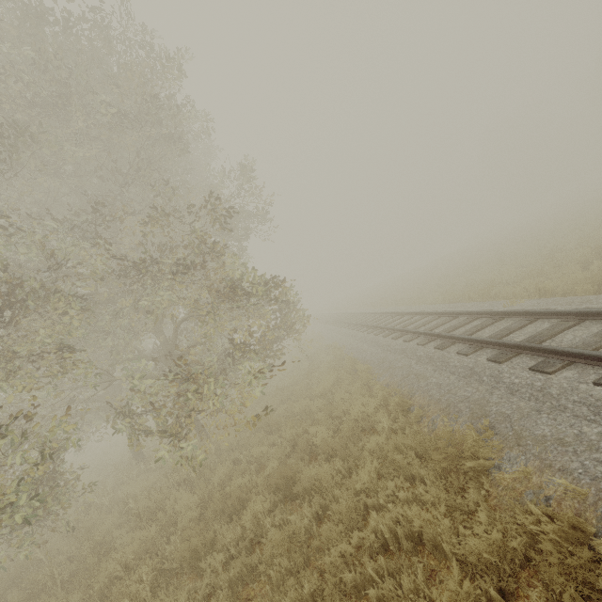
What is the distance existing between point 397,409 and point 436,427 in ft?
4.21

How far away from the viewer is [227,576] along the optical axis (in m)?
4.43

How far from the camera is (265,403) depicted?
40.0 feet

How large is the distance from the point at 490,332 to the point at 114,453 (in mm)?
17677

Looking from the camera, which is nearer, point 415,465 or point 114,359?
point 415,465

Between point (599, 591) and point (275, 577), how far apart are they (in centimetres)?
342

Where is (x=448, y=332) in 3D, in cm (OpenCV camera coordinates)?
(451, 97, 922)

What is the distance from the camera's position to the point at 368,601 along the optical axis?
350cm

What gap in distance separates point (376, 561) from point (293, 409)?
5.37 metres

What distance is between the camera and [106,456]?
1577cm

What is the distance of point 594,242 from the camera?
43.8ft

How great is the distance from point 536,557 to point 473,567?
24.1 inches

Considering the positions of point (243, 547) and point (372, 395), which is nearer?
point (243, 547)

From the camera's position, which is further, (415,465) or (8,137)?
(8,137)

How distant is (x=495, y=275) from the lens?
49.1 feet

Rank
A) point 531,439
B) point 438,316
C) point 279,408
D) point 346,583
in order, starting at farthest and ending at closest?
point 438,316 > point 279,408 > point 531,439 > point 346,583

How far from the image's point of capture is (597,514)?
2896 millimetres

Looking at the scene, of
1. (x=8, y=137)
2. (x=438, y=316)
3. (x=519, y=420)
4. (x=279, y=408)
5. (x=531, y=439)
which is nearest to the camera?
(x=531, y=439)

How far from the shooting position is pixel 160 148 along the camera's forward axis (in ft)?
37.8

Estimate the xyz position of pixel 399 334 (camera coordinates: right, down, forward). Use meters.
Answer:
(3.78, 1.29, 11.59)

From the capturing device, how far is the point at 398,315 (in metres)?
15.4

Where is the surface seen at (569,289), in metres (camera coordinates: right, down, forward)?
(8.28, -0.36, 9.28)
